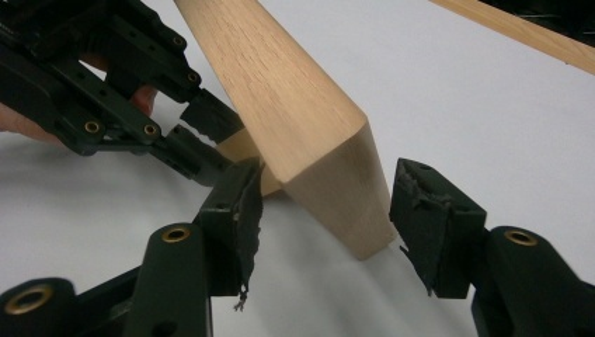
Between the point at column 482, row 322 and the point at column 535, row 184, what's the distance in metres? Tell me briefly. Roughly 0.191 metres in a straight line.
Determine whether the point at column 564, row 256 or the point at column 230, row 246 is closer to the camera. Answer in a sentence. The point at column 230, row 246 is in front.
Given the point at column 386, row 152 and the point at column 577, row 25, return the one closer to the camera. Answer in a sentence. The point at column 386, row 152 sits closer.
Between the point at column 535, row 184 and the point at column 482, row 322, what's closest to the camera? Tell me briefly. Looks like the point at column 482, row 322.
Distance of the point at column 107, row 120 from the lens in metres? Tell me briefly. Roughly 0.136 metres from the viewpoint.
